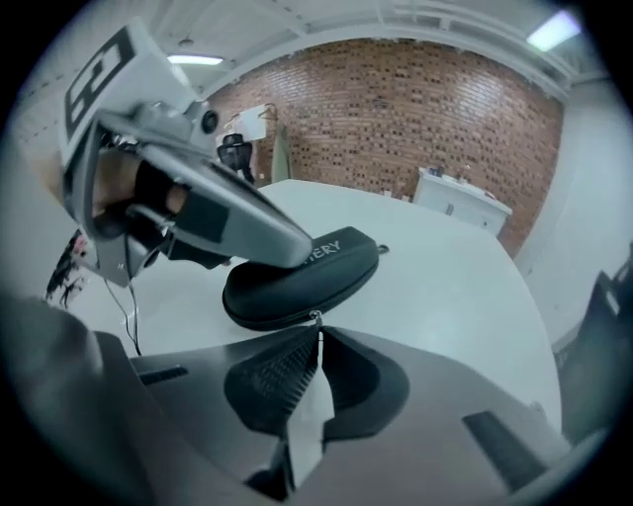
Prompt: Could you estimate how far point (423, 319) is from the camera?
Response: ~13.8 centimetres

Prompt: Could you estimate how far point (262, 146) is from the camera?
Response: ~212.2 centimetres

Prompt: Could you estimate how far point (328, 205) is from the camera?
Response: ~38.4 centimetres

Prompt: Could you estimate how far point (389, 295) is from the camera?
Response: ~16.8 centimetres

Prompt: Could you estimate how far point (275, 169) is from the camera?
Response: ~175.0 centimetres

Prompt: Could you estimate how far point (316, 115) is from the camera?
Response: ~154.8 centimetres

